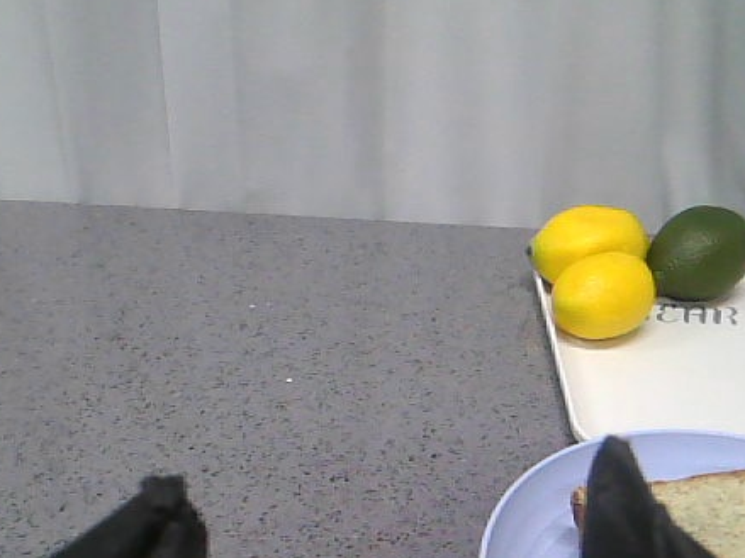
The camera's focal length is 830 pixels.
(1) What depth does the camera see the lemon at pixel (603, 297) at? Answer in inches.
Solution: Close to 20.7 inches.
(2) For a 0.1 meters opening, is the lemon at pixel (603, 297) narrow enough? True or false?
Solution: True
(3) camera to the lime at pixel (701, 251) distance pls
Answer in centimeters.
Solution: Looks like 57.3 centimeters.
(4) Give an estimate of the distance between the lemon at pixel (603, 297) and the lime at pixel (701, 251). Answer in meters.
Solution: 0.098 meters
